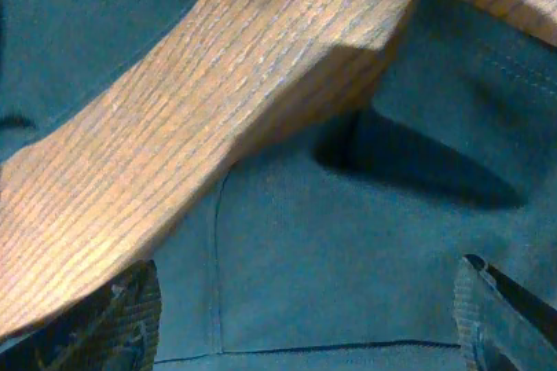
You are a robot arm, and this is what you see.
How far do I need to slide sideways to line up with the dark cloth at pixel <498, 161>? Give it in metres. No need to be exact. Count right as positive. 0.05
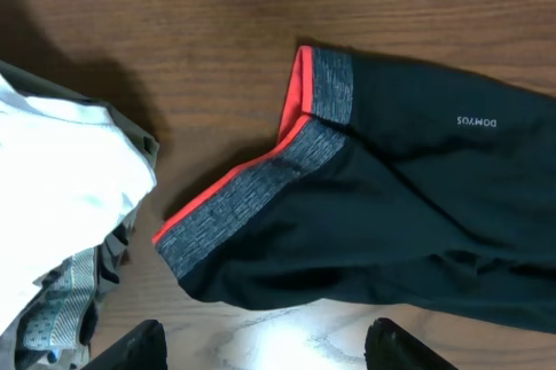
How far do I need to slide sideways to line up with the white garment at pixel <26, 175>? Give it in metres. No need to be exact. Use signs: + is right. -0.16
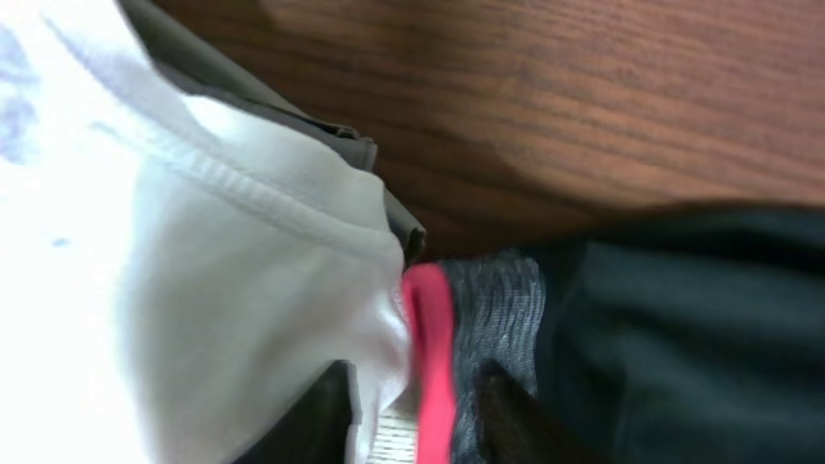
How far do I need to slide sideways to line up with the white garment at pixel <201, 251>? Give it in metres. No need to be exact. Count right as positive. -0.04
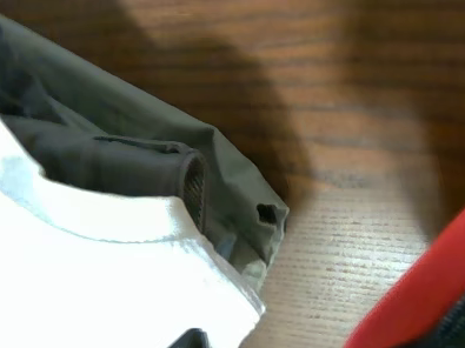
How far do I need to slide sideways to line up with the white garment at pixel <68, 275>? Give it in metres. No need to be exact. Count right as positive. -0.07
